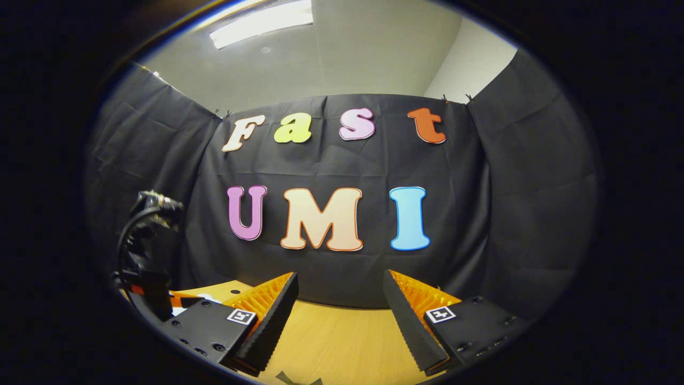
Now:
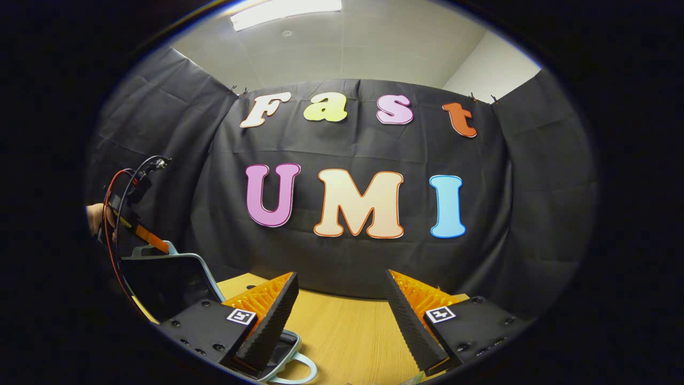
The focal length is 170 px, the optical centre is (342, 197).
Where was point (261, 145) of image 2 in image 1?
[238, 168]
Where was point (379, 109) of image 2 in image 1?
[342, 125]
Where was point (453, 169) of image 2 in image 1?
[416, 180]
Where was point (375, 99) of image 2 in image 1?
[339, 116]
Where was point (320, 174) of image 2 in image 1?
[285, 194]
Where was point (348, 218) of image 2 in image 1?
[309, 232]
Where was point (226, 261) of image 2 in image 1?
[216, 269]
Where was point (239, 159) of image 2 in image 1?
[222, 181]
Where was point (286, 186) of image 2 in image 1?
[256, 206]
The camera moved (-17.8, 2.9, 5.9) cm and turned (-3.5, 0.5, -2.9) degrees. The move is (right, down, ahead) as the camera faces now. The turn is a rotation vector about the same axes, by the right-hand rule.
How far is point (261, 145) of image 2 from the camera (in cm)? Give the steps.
Same point in image 1: (238, 168)
Lens distortion: too large to triangulate
Estimated depth ≈ 77.0 cm
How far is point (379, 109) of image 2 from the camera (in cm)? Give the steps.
Same point in image 1: (342, 125)
Lens distortion: too large to triangulate
Estimated depth ≈ 76.8 cm
